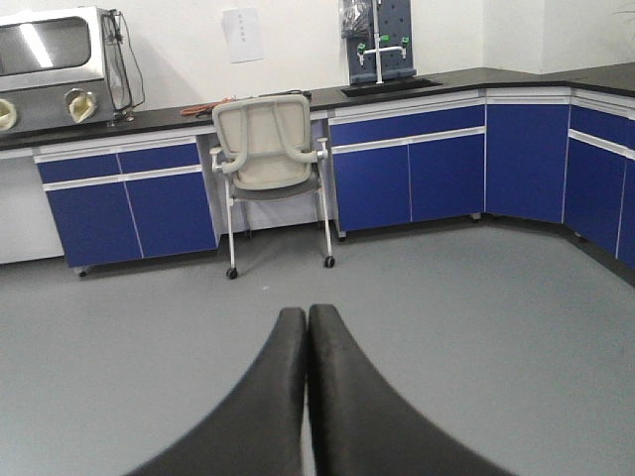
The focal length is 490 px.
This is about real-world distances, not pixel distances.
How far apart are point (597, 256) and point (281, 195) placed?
1458mm

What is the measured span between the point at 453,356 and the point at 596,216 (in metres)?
0.98

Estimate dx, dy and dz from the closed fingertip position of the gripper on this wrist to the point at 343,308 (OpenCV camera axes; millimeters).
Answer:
(155, 361, 1918)

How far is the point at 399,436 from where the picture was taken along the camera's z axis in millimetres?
67

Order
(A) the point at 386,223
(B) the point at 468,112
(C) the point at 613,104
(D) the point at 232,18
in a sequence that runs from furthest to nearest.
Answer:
1. (D) the point at 232,18
2. (A) the point at 386,223
3. (B) the point at 468,112
4. (C) the point at 613,104

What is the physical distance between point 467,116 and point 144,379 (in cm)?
188.5

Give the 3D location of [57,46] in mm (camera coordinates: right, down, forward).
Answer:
(-1253, -850, 2476)

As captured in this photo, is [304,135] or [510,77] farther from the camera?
[510,77]

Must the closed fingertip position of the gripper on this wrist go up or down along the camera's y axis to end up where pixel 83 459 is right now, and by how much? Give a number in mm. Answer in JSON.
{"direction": "down", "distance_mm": 681}

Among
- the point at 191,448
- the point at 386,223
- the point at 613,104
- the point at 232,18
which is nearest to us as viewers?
the point at 191,448

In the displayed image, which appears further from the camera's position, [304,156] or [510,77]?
[510,77]

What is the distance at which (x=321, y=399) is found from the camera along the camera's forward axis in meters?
0.09

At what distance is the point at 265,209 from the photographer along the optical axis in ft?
9.59

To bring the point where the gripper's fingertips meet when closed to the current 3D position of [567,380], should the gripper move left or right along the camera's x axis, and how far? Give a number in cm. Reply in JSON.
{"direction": "right", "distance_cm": 79.5}

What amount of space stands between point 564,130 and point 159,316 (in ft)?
6.54

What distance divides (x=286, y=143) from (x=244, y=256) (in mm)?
755

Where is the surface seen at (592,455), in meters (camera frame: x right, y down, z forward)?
(0.726, 0.611, 1.244)

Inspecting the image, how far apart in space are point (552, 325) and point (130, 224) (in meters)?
1.98

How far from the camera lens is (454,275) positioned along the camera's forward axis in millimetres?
2191

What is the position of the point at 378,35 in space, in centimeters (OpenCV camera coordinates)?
(42.1, -105.6, 287.9)

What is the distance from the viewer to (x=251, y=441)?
0.07m

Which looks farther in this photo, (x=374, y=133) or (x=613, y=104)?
(x=374, y=133)

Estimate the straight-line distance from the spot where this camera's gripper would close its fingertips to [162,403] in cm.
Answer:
168.2

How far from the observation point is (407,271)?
2277mm

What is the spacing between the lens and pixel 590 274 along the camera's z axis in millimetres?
2070

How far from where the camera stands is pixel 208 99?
3044 mm

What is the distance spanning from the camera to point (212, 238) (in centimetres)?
260.1
